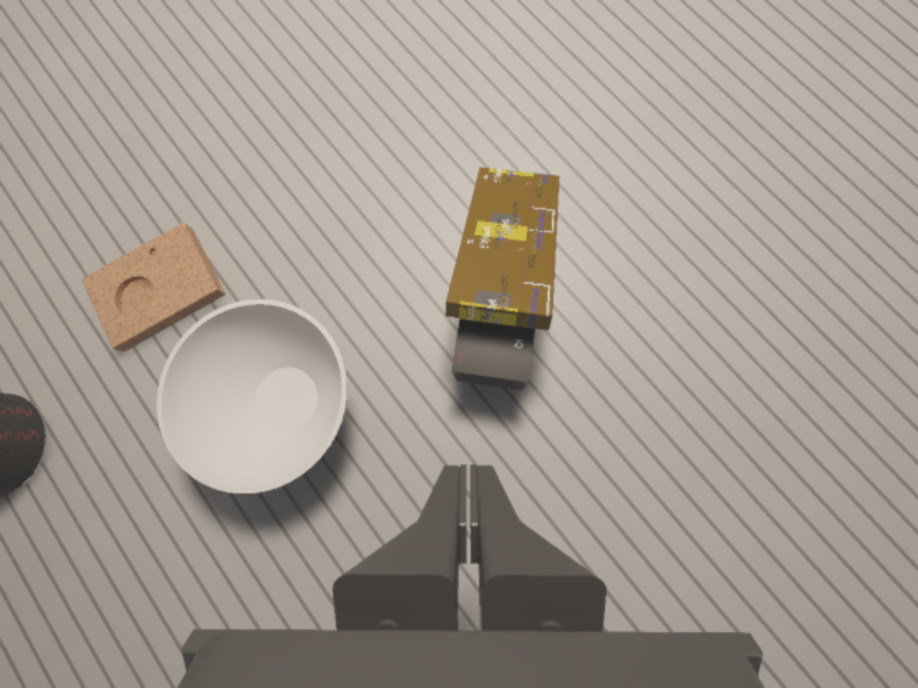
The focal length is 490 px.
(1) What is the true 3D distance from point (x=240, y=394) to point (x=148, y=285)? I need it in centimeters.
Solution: Roughly 10.3 cm.
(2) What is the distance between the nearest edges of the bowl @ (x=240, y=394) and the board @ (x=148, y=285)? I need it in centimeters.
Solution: Roughly 4.6 cm.
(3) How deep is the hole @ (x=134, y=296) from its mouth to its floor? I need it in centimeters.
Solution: Roughly 0.6 cm.
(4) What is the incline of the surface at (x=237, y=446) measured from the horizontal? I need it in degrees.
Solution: Roughly 53°.
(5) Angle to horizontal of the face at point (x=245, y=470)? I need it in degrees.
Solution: Roughly 61°.
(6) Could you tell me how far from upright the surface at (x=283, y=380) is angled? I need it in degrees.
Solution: Roughly 90°.
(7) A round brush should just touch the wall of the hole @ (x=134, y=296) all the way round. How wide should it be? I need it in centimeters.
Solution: Roughly 2.7 cm.
